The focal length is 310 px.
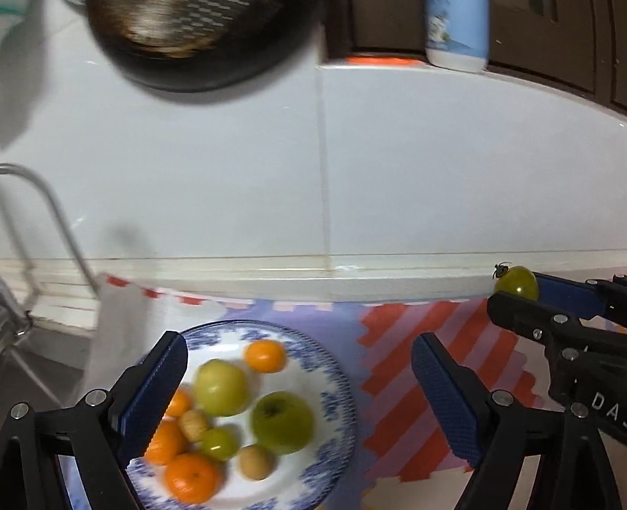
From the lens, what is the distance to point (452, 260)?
31.8 centimetres

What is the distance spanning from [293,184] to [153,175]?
14.7cm

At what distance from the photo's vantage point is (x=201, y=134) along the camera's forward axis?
0.838 ft

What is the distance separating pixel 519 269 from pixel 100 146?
0.377 meters

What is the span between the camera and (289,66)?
22.1 cm

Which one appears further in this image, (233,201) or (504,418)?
(233,201)

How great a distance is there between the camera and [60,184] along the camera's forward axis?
0.277m

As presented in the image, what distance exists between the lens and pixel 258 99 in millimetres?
238

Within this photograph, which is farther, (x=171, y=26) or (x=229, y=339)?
(x=229, y=339)

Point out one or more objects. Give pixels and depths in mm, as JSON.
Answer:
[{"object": "fruit plate", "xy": [333, 392], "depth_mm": 235}]

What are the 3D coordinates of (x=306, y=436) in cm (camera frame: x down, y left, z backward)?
(13.2, 0.4, -19.6)

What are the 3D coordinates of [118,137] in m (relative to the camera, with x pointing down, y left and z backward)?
(-0.120, 0.198, -0.251)

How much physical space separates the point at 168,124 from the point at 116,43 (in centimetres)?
9.8

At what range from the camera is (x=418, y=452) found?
0.189 meters

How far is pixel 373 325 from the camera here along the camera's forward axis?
299mm

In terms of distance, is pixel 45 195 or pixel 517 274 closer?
pixel 517 274

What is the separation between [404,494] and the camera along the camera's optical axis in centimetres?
16.3

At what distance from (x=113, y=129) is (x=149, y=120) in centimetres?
4.6
